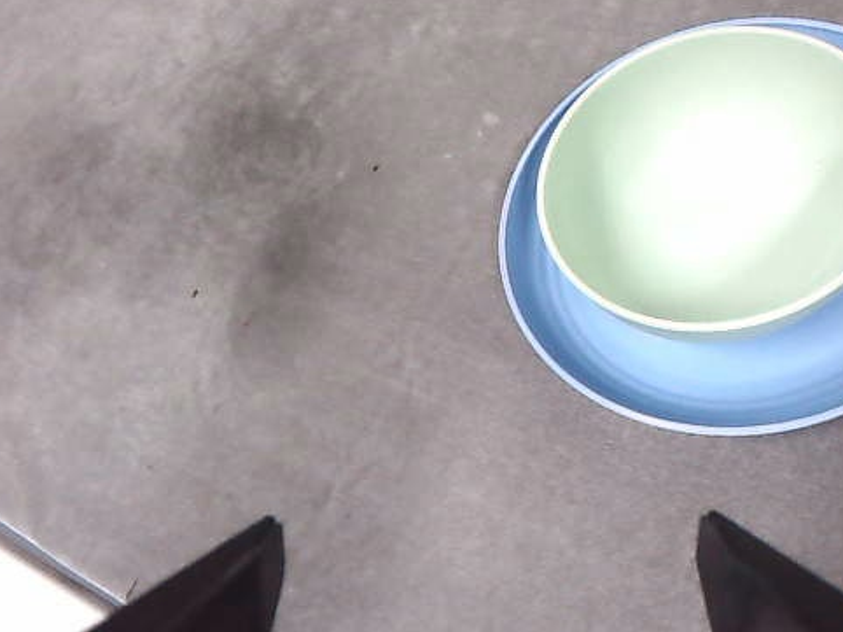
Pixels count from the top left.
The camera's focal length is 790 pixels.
Q: On which side of the gripper does the green bowl at (723,179) appear in the picture, right or left?
1: right 2: left
A: 1
Q: From the gripper, is the blue plate at (815,370) toward the right or left edge of the image?
1: left 2: right
A: 2
Q: Moving 40 cm along the pointing direction, do the gripper's fingertips undershoot the green bowl at (723,179)?
1: No 2: Yes
A: 1
Q: Using the blue plate at (815,370) as the origin, is the green bowl at (723,179) up or down along the image's vertical axis?
1: up 2: down
A: 1
